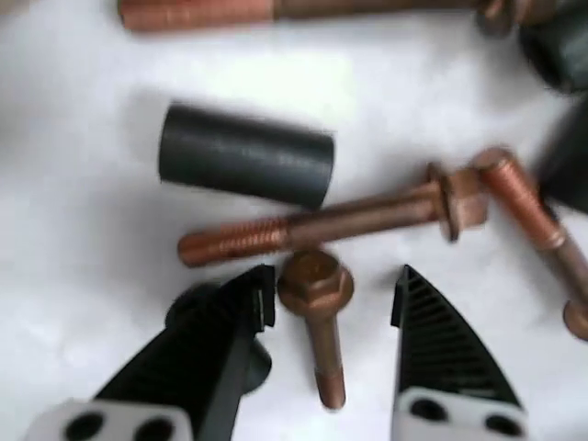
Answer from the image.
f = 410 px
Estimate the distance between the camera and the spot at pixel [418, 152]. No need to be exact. 10 cm
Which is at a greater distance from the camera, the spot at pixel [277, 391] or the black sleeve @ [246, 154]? the spot at pixel [277, 391]
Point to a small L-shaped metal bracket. small L-shaped metal bracket not found
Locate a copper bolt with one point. [317, 289]
